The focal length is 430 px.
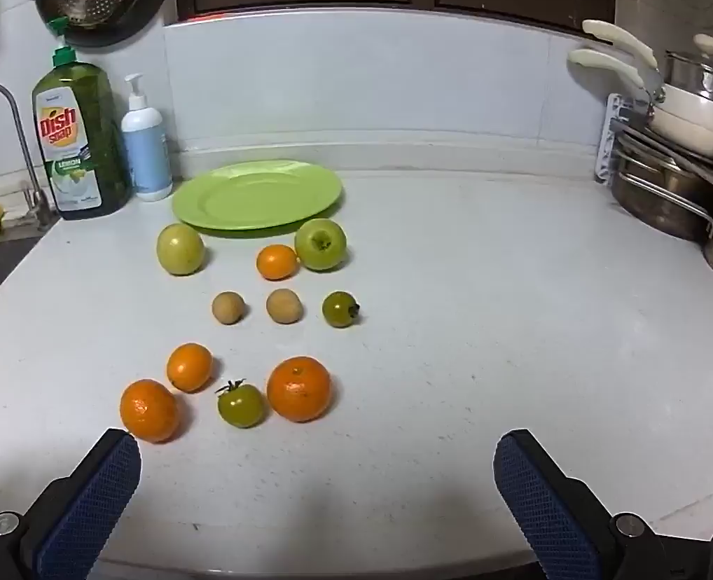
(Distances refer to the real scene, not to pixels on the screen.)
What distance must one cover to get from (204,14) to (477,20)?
421 mm

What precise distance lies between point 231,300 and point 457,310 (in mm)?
196

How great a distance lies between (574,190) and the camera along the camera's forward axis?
2.126 feet

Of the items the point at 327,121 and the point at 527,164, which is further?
the point at 527,164

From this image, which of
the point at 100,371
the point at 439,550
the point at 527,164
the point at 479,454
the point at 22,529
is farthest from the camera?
the point at 527,164

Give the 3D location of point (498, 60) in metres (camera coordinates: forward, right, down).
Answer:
(0.583, 0.228, -0.357)

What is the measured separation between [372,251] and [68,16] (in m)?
0.551

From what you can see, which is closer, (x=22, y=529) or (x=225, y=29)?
(x=22, y=529)

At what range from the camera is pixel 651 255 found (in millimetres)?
486

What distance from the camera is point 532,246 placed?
480 mm

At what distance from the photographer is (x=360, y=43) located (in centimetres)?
55.7

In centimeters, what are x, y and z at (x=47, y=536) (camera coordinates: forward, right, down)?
(5.4, -5.6, 4.6)

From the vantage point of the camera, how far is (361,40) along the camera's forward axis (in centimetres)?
55.5

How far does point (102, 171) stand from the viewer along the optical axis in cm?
50.4

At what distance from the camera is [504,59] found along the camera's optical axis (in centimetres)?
58.3

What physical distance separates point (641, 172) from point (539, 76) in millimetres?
223

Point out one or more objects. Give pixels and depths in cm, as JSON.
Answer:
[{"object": "counter", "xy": [487, 326], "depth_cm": 36.2}]

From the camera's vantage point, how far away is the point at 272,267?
0.395 m
